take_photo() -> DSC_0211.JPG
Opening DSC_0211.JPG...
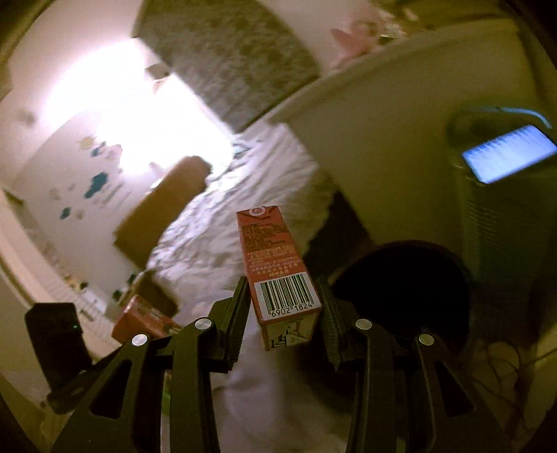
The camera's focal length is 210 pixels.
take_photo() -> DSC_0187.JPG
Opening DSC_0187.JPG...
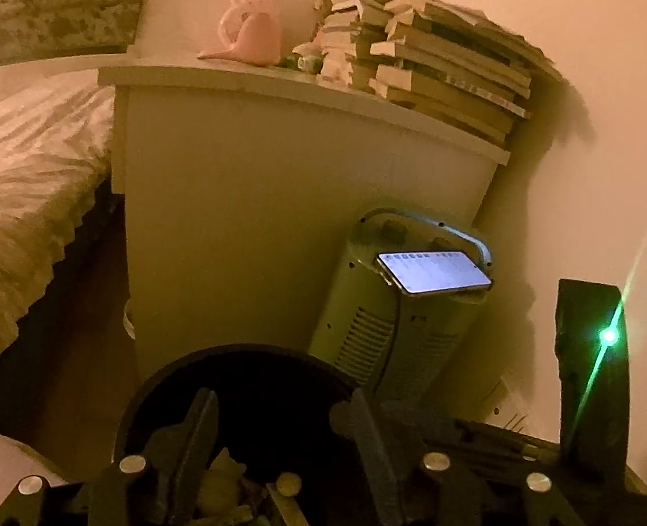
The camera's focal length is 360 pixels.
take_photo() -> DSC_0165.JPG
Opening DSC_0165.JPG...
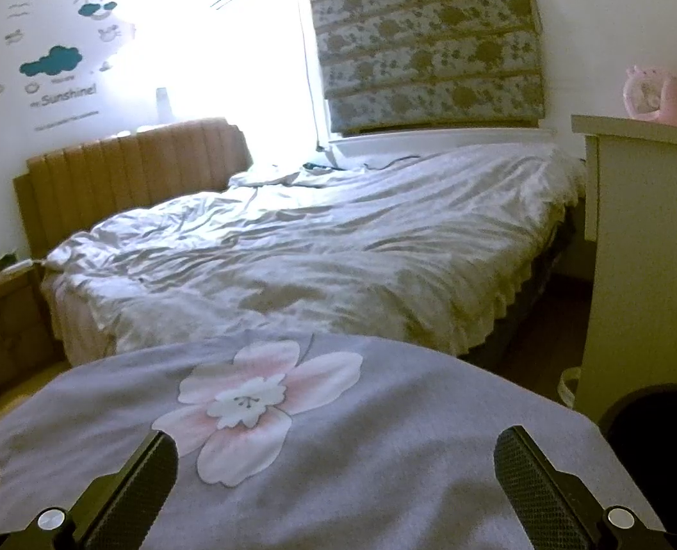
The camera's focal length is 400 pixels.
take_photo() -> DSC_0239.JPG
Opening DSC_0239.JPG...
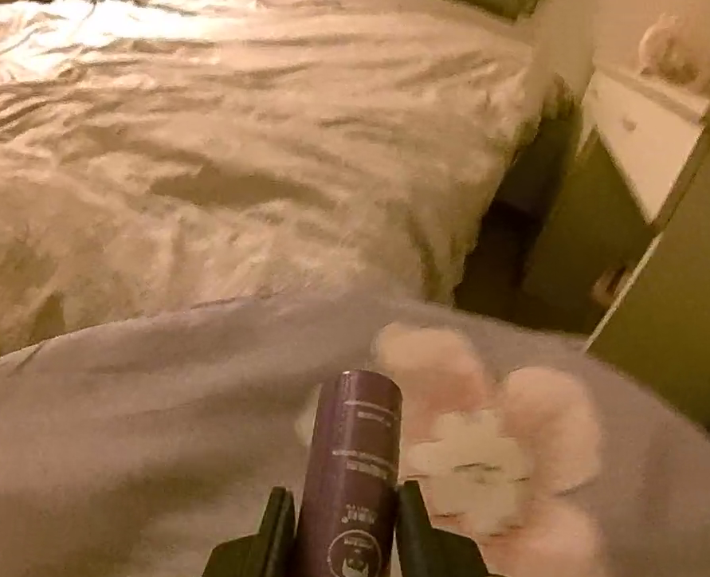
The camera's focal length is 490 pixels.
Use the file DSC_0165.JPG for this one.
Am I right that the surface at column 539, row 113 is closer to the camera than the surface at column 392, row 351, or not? no
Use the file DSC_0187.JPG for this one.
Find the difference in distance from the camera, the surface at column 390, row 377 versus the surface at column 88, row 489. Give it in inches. 16.2 inches
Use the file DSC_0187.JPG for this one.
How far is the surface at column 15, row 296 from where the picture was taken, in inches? 17.7 inches
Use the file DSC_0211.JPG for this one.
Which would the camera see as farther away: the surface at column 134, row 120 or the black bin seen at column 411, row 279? the surface at column 134, row 120
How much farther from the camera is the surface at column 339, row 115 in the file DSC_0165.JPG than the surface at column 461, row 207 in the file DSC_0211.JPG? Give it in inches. 73.6 inches
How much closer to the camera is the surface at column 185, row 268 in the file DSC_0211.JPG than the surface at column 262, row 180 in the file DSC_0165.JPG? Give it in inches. 44.4 inches
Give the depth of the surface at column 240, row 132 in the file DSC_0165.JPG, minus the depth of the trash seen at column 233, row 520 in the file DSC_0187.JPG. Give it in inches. 89.5 inches
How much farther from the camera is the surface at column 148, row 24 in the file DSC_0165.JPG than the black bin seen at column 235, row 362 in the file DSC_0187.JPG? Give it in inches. 67.0 inches
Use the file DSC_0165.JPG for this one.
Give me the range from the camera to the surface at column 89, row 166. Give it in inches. 74.3 inches
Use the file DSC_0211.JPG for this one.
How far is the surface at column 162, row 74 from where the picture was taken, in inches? 64.0 inches
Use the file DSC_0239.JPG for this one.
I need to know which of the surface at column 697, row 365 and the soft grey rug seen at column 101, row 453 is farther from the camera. the surface at column 697, row 365
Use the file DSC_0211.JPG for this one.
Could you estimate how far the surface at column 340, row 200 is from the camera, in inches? 37.5 inches
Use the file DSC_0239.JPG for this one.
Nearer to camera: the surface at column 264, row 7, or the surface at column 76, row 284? the surface at column 76, row 284
